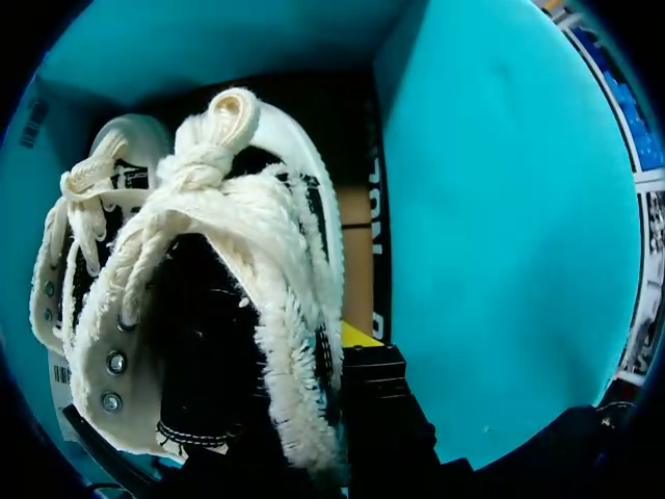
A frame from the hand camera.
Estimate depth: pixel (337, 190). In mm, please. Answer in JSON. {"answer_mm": 151}
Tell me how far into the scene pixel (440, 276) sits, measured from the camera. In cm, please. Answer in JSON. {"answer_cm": 8.7}
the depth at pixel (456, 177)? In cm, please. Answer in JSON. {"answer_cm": 7.4}
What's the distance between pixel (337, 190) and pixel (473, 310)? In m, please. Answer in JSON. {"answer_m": 0.116}
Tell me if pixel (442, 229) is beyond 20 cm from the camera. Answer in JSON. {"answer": false}
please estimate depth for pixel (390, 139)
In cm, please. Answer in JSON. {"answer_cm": 11.8}
